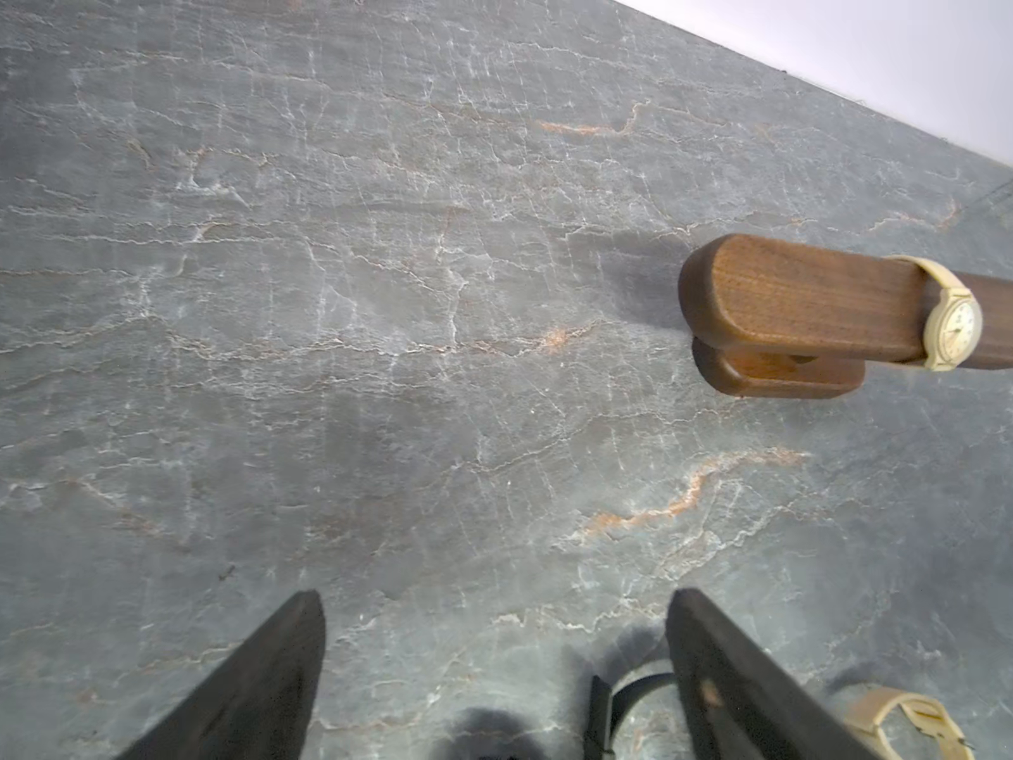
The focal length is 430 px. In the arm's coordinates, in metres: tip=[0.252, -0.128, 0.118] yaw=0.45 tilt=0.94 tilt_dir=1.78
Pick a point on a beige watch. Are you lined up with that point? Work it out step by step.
Beige watch: at (922, 708)
Going straight down, the gripper lands at: (414, 600)
Error right in the image ≈ 0.269 m
Error up in the image ≈ -0.051 m
Image right, in the arm's axes = (cos(yaw), sin(yaw)) = (cos(0.45), sin(0.45)) = (0.900, 0.435)
Image up, in the arm's axes = (-sin(yaw), cos(yaw)) = (-0.435, 0.900)
Move = error right × image right + error up × image up = 0.269 × (0.900, 0.435) + (-0.051) × (-0.435, 0.900) = (0.264, 0.071) m
New position = tip + move = (0.252, -0.128) + (0.264, 0.071) = (0.516, -0.057) m
Distance to move = √(0.264² + 0.071²) = 0.273 m
Lined up (within 0.02 m)? 0.273 ≥ 0.02, so no
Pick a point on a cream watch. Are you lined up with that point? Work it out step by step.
Cream watch: at (956, 318)
Going straight down, the gripper lands at: (414, 600)
Error right in the image ≈ 0.251 m
Error up in the image ≈ 0.120 m
Image right, in the arm's axes = (cos(yaw), sin(yaw)) = (cos(0.45), sin(0.45)) = (0.900, 0.435)
Image up, in the arm's axes = (-sin(yaw), cos(yaw)) = (-0.435, 0.900)
Move = error right × image right + error up × image up = 0.251 × (0.900, 0.435) + 0.120 × (-0.435, 0.900) = (0.174, 0.217) m
New position = tip + move = (0.252, -0.128) + (0.174, 0.217) = (0.426, 0.089) m
Distance to move = √(0.174² + 0.217²) = 0.278 m
Lined up (within 0.02 m)? 0.278 ≥ 0.02, so no
